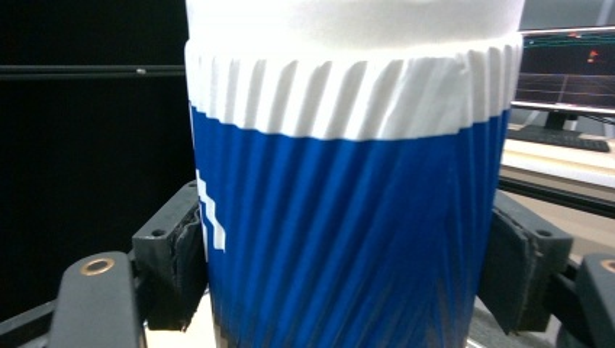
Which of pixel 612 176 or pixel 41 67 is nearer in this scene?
pixel 41 67

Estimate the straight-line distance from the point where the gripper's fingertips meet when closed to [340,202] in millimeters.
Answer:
63

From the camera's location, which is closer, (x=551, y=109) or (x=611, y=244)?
(x=611, y=244)

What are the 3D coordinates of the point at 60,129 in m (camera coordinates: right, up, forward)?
(-0.790, 0.141, 1.001)

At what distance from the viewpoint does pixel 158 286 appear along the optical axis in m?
0.067

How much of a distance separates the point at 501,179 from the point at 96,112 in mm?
1368

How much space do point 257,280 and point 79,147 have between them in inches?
49.33

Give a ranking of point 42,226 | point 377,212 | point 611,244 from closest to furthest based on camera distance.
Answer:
point 377,212 < point 42,226 < point 611,244

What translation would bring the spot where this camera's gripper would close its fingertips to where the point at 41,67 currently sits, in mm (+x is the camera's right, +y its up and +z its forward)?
(-800, 323, 819)

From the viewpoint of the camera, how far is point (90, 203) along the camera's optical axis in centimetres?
113.4

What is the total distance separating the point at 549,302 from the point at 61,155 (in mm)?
1287

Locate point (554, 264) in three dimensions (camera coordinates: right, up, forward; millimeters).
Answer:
(50, -18, 63)

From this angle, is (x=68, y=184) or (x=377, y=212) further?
(x=68, y=184)

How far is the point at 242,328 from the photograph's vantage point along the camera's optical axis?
0.067m

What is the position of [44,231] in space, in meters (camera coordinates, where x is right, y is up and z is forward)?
(-0.884, -0.194, 1.053)

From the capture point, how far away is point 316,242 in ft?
0.174

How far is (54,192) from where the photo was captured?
1.041m

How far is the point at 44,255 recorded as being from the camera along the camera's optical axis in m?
1.080

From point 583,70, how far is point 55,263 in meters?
2.278

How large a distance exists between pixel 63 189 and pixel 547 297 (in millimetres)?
1323

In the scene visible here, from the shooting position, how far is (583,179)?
3.604 feet

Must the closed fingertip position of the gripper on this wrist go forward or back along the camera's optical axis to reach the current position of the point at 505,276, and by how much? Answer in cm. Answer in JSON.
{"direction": "back", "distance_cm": 4.1}

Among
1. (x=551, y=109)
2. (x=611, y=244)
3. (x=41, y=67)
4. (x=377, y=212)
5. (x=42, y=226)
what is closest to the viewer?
(x=377, y=212)

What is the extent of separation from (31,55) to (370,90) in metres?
1.240

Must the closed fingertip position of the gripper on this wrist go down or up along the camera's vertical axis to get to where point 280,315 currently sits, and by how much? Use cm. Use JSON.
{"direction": "down", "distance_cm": 2.1}

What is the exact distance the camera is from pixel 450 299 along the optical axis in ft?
0.201

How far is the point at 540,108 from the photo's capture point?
1.513 metres
